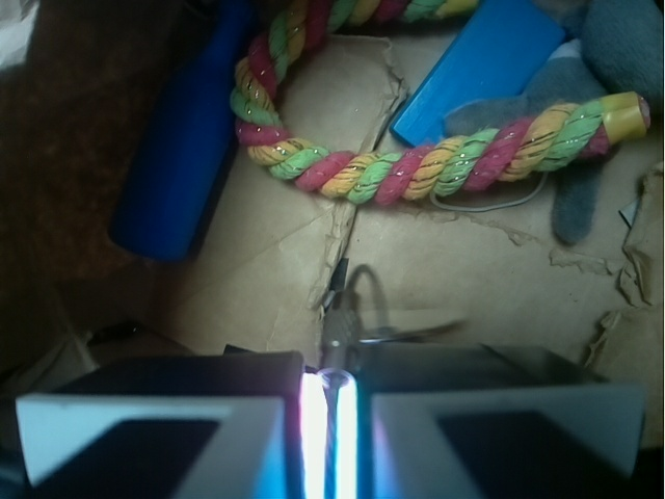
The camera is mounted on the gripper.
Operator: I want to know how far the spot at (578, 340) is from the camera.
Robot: The spot at (578, 340) sits about 121 mm away.
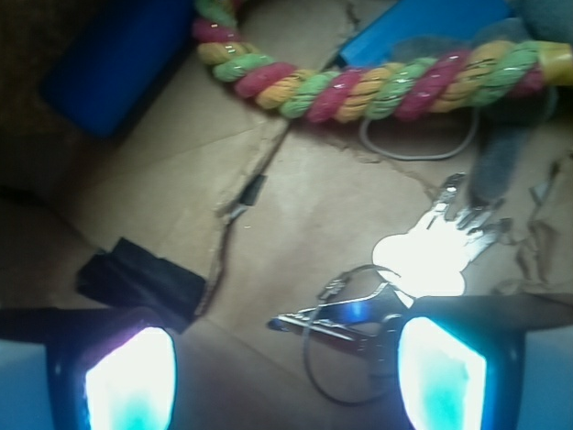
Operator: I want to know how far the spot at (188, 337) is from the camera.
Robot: The spot at (188, 337) sits about 120 mm away.
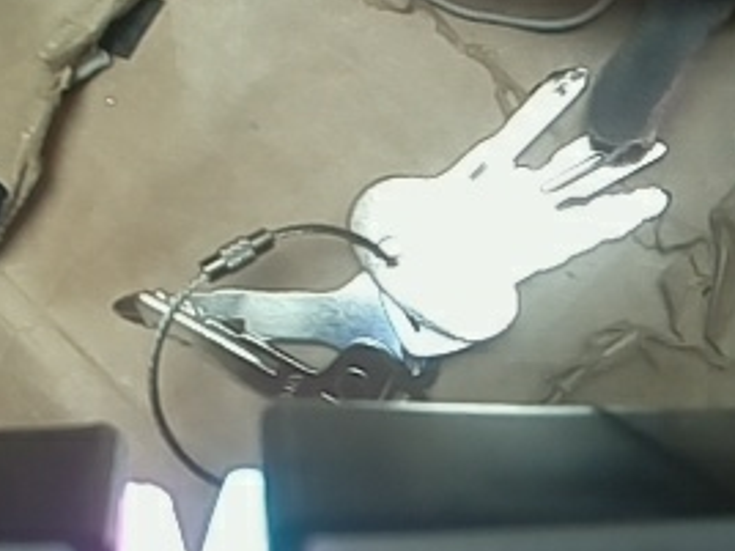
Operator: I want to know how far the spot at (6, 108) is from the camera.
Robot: The spot at (6, 108) sits about 165 mm away.
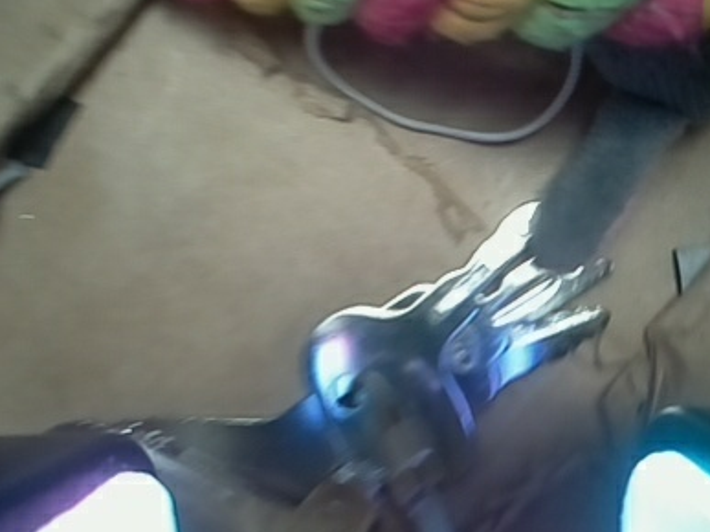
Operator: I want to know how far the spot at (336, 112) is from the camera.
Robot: The spot at (336, 112) sits about 101 mm away.
